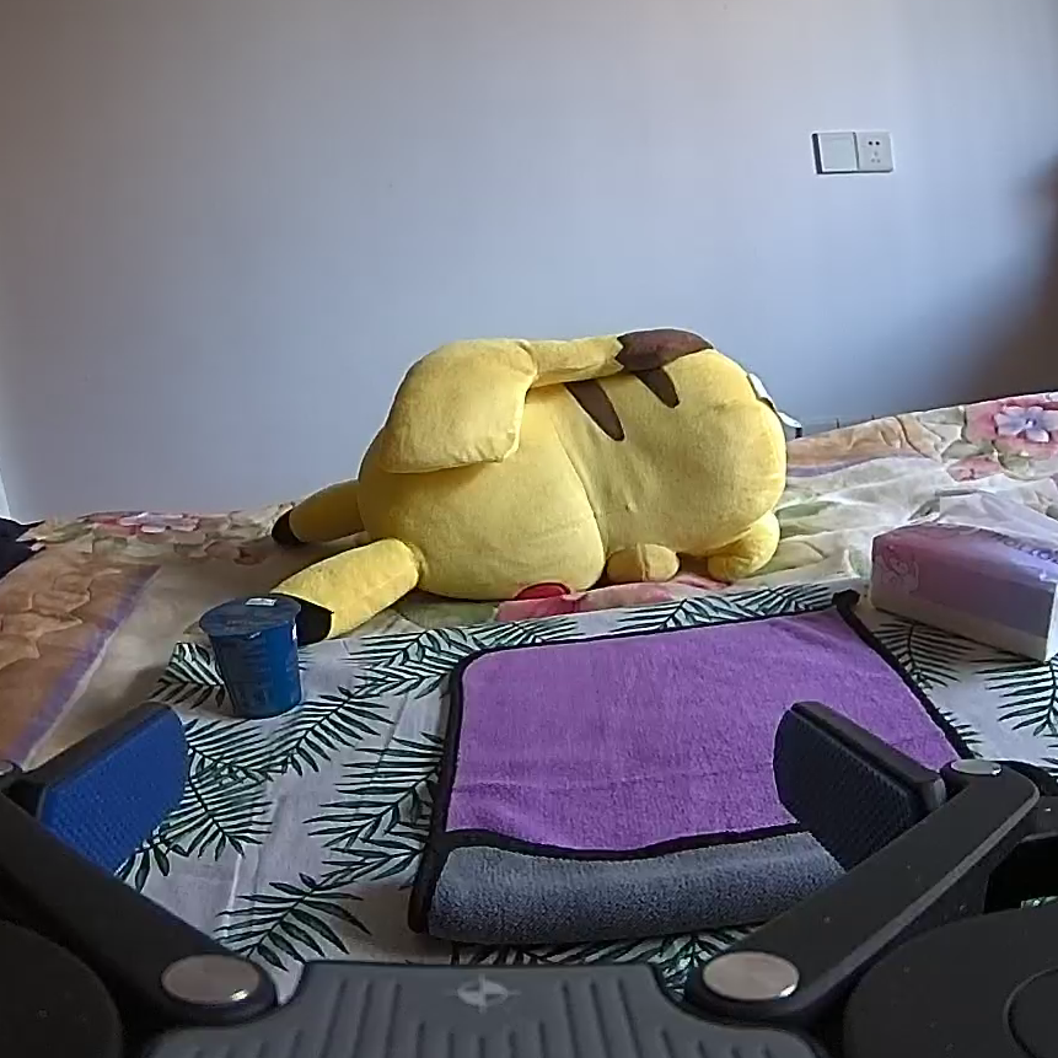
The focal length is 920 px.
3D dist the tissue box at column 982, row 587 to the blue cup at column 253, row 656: 48.6 centimetres
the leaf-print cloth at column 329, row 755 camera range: 53.8 centimetres
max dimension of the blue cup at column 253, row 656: 8.2 centimetres
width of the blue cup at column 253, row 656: 5.8 centimetres
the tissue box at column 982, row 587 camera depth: 55.2 centimetres
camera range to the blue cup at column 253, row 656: 57.4 centimetres
